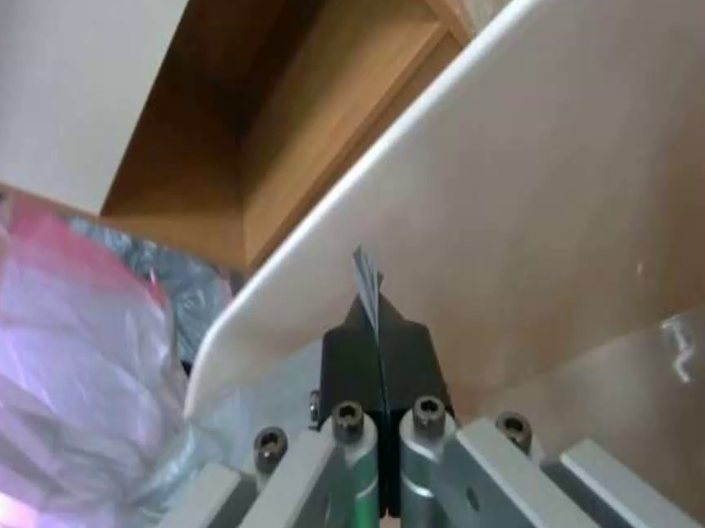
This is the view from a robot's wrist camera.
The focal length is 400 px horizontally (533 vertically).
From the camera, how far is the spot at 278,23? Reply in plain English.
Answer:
I'd say 65.6 cm.
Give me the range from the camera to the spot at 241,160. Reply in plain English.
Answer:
67.5 cm.
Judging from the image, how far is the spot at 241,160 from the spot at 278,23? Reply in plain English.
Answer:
Looks like 17.8 cm.
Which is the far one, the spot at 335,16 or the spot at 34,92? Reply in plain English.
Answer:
The spot at 335,16 is further.
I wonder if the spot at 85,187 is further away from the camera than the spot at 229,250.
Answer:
No
